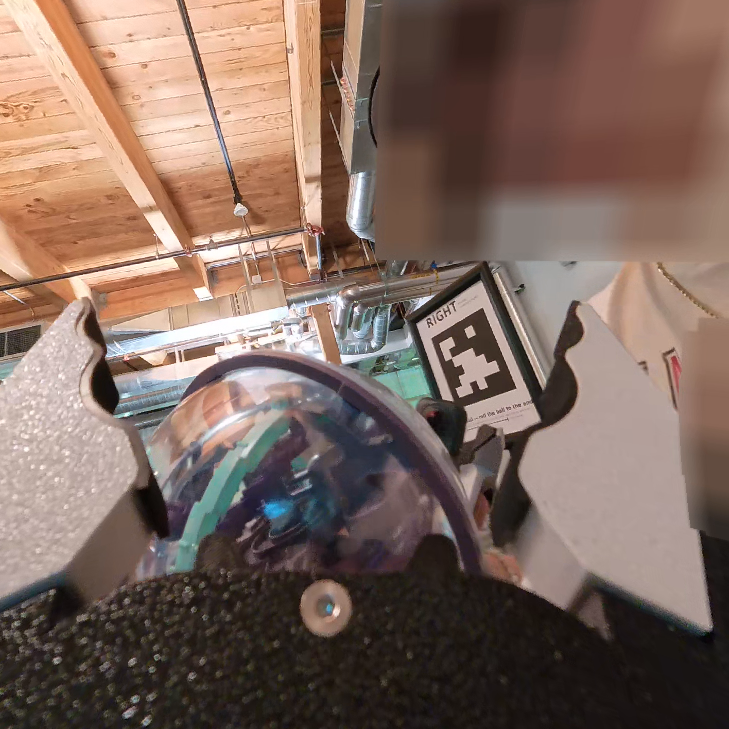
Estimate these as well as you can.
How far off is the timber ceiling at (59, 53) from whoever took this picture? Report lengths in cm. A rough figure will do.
It's roughly 171 cm from the lens.
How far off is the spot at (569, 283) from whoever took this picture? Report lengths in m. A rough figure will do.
Close to 3.34 m.
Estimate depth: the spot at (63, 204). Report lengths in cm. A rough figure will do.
It's 301 cm away.
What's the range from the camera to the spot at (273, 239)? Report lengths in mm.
About 4331 mm from the camera.
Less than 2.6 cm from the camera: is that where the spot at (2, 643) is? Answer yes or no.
No
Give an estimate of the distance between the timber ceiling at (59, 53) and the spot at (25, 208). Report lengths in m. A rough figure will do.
It's about 1.74 m.
